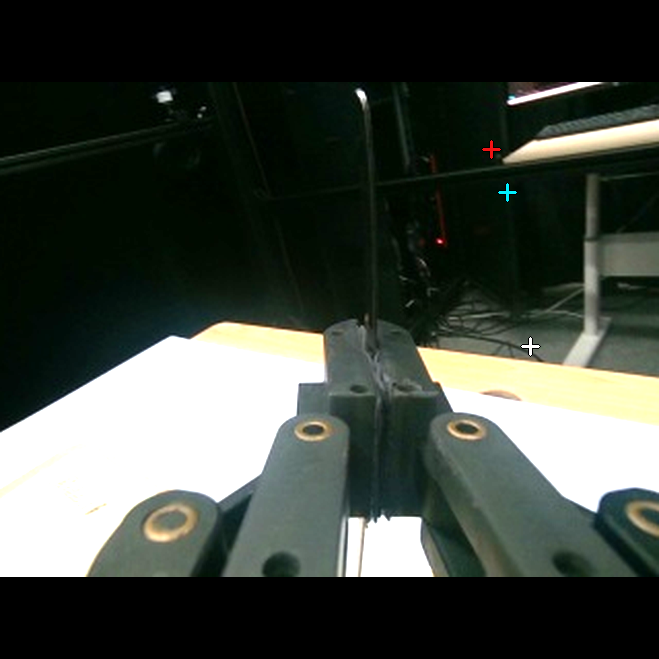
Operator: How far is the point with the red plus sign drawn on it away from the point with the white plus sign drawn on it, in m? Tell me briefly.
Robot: About 0.75 m.
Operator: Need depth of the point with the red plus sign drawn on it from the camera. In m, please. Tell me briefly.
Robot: Roughly 1.66 m.
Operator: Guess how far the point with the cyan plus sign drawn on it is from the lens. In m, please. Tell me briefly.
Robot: That's 1.72 m.
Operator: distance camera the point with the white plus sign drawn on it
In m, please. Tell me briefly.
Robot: I'd say 1.69 m.
